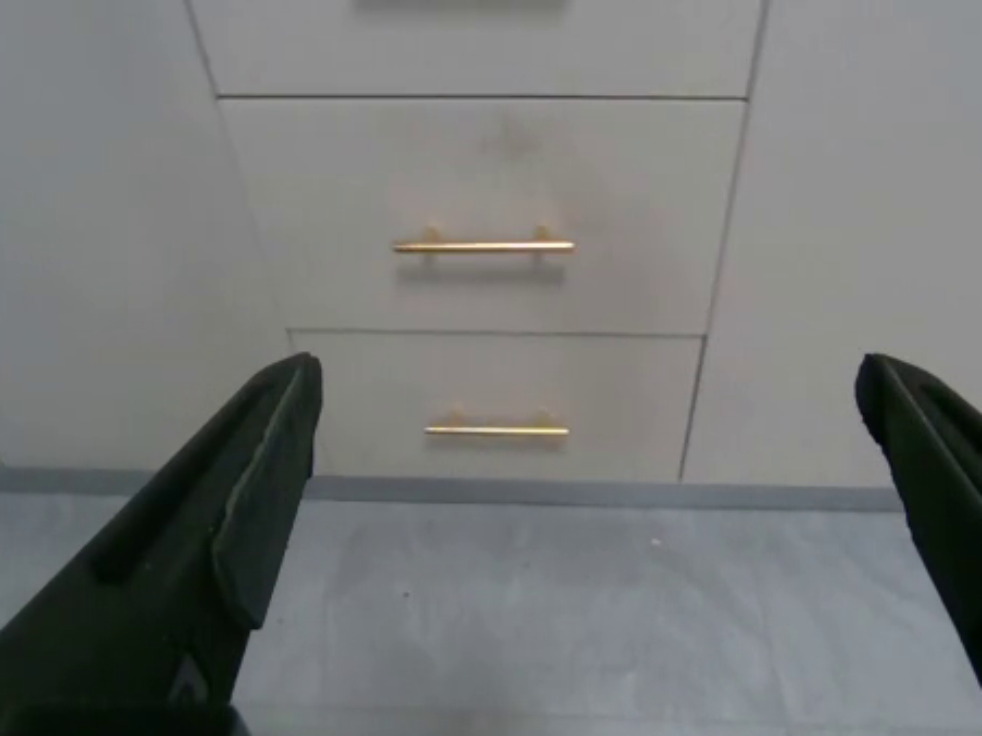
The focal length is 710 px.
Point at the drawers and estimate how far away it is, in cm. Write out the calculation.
Position in the image: (483, 218)
Edges: (259, 218), (720, 218)
Span in the image = 720 - 259 = 461 px
Actual span ≈ 40.1 cm
Distance = focal length × actual span / span in the image = 710 × 40.1 / 461 = 61.8 cm
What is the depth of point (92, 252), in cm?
65.5
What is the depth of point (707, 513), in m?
0.851
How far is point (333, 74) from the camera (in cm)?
53.2
